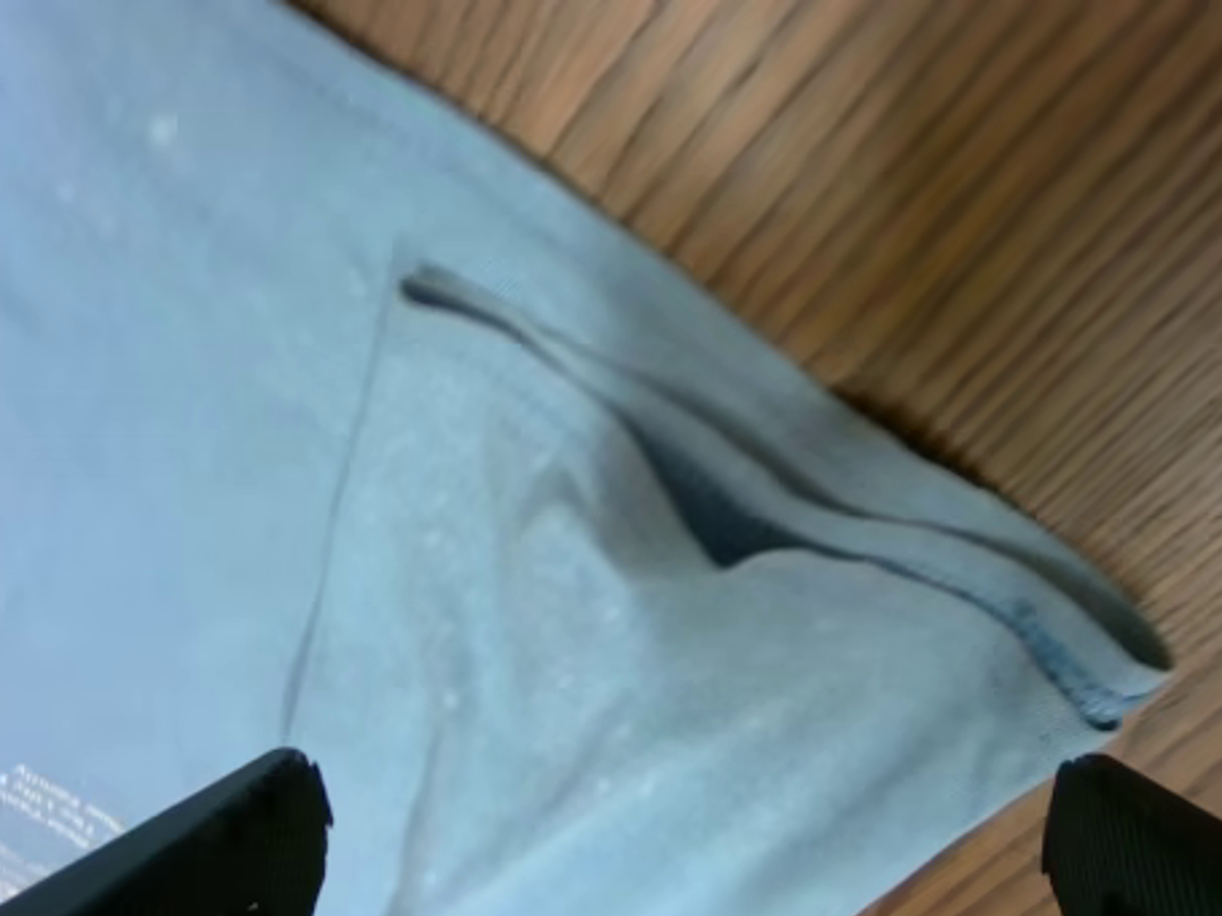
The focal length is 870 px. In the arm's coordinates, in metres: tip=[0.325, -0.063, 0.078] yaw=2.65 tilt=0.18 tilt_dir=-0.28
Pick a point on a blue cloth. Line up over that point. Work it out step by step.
Blue cloth: at (452, 527)
Spot straight below the gripper: (765, 464)
Error right in the image ~ -0.068 m
Error up in the image ~ -0.023 m
Image right, in the arm's axes = (cos(yaw), sin(yaw)) = (cos(2.65), sin(2.65)) = (-0.882, 0.472)
Image up, in the arm's axes = (-sin(yaw), cos(yaw)) = (-0.472, -0.882)
Move = error right * image right + error up * image up = -0.068 * (-0.882, 0.472) + (-0.023) * (-0.472, -0.882) = (0.071, -0.012) m
Target = tip + move = (0.325, -0.063) + (0.071, -0.012) = (0.396, -0.075) m
Length of the move = sqrt(0.071**2 + (-0.012)**2) = 0.072 m
Lined up before the move (within 0.02 m)? 0.072 >= 0.02, so no
